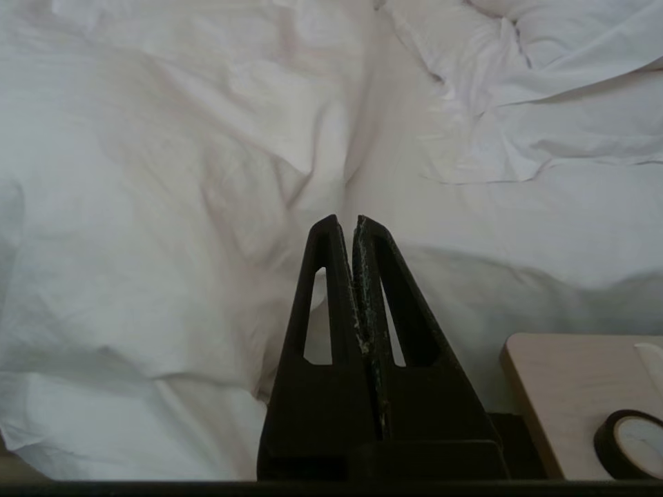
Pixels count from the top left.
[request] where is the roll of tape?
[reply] it's on the light wooden surface next to the bed.
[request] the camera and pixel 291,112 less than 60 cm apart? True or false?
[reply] True.
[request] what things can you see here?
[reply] white bedding, pillows, black gripper, wooden surface, roll of black tape
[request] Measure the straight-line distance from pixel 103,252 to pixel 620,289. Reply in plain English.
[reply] Best guess: 43.7 cm.
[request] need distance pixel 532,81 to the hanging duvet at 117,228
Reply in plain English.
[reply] Best guess: 42.8 cm.
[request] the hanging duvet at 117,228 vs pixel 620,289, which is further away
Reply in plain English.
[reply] Pixel 620,289, I'd say.
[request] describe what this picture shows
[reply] a black two-fingered gripper points out over a bed with rumpled white bedding, with a light wooden surface at the lower right.
